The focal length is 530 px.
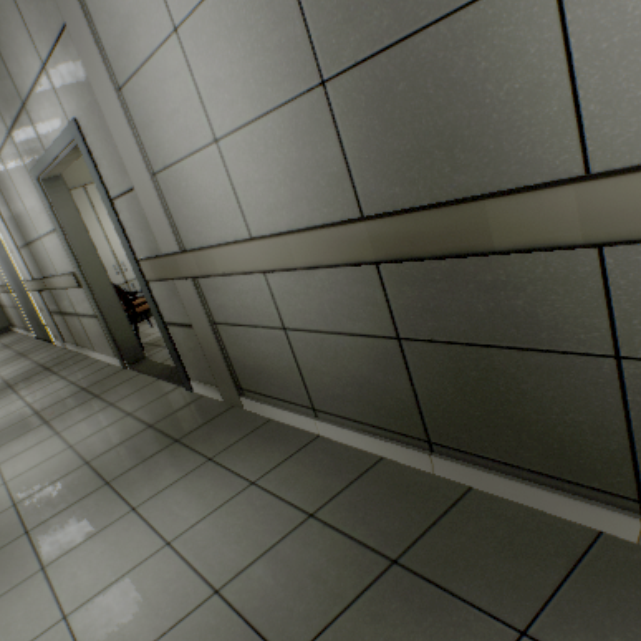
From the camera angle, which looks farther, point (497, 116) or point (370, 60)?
point (370, 60)

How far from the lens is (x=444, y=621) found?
5.25 feet

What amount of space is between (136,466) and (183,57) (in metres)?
2.36

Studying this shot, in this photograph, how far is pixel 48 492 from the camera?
10.9ft

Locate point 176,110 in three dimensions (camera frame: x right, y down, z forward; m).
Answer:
(-0.73, -1.04, 2.66)

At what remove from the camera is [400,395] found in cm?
228

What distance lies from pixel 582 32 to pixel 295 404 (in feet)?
7.40

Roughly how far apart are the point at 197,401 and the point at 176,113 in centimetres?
216

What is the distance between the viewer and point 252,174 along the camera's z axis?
2.40 metres

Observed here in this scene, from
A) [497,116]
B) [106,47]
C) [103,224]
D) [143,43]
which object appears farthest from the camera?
[103,224]

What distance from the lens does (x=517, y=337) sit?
171cm

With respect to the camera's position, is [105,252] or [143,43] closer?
[143,43]

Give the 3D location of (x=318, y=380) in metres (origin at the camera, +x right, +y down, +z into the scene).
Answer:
(-0.02, 0.31, 2.73)

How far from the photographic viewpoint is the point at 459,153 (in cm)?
159

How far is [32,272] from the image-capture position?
7.53 m

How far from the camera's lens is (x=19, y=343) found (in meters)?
10.2

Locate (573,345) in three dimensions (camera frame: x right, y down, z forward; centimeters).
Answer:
(73, 8, 157)

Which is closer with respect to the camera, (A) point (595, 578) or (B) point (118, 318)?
(A) point (595, 578)

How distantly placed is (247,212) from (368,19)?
3.70ft

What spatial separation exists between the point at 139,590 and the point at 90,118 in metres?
2.95

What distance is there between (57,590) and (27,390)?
459 centimetres

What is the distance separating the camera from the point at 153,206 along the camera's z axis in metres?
3.30

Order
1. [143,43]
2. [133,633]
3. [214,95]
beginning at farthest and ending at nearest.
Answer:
[143,43]
[214,95]
[133,633]
